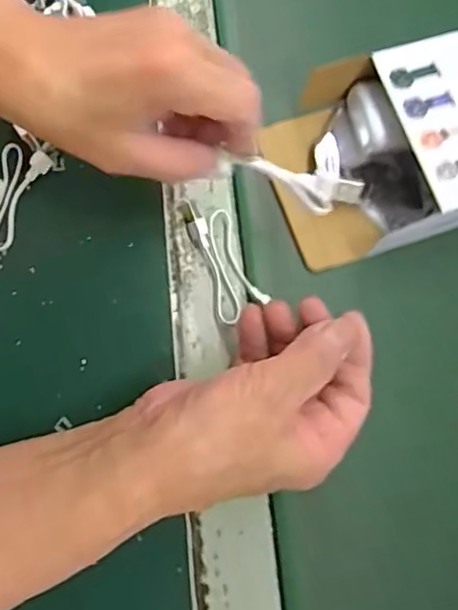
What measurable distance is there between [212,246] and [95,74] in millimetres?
155

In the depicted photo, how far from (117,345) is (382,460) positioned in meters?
0.236

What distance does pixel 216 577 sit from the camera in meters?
0.337

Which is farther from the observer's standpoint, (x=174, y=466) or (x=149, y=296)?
(x=149, y=296)

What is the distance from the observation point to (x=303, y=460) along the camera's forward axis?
0.281 metres

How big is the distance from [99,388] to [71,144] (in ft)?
0.489

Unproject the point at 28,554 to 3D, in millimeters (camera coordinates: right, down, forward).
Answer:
(-84, 96, 257)

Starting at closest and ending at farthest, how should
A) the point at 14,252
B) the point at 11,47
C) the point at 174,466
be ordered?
the point at 11,47 → the point at 174,466 → the point at 14,252

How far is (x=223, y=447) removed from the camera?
26.0cm

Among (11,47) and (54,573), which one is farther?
(54,573)

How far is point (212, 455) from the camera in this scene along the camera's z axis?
0.850 feet

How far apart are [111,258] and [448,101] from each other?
0.213 metres

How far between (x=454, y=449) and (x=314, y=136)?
23.9 centimetres

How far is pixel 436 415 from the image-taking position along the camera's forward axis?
470mm

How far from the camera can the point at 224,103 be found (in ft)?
0.729

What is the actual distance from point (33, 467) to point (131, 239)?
0.415ft

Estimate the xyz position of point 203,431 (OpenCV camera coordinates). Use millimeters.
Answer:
(-14, 48, 261)

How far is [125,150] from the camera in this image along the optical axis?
23.1 cm

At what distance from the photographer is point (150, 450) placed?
10.29 inches

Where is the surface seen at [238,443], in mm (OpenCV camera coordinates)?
(0, 51, 261)

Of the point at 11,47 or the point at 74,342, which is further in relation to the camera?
the point at 74,342

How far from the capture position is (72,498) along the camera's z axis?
10.31 inches

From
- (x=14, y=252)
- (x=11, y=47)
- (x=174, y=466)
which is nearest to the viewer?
(x=11, y=47)
